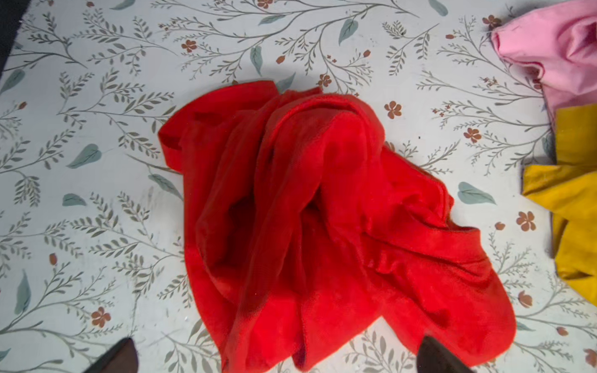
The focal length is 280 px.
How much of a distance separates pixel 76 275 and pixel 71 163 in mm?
96

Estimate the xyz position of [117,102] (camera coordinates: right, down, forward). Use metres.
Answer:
(-0.177, -0.076, 0.263)

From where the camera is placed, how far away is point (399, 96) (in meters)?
0.282

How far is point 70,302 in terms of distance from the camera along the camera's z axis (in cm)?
21.3

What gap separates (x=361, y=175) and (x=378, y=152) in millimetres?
23

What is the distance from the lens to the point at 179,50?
0.929 ft

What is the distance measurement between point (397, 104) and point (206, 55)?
0.639ft

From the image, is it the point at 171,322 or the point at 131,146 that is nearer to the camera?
the point at 171,322

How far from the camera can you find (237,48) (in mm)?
288

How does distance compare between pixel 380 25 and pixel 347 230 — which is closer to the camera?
pixel 347 230

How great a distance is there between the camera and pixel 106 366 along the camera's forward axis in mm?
74

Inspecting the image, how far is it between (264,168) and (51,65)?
272 millimetres

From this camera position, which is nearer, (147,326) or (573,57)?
(147,326)

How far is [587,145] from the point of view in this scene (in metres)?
0.256

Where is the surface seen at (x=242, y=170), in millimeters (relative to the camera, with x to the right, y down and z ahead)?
(-37, -10, 184)

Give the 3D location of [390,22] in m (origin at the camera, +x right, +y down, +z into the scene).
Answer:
(0.094, -0.159, 0.306)

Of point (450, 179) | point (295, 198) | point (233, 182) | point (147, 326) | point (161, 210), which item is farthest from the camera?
point (450, 179)

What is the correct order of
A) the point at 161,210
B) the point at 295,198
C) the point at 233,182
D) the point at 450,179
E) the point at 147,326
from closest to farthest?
1. the point at 295,198
2. the point at 233,182
3. the point at 147,326
4. the point at 161,210
5. the point at 450,179

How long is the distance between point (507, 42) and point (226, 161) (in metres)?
0.295

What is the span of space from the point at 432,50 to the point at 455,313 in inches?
9.19

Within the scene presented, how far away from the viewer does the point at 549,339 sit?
23.0 cm

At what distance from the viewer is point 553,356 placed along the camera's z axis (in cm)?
22.7

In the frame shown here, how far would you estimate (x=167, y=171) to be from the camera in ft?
0.816
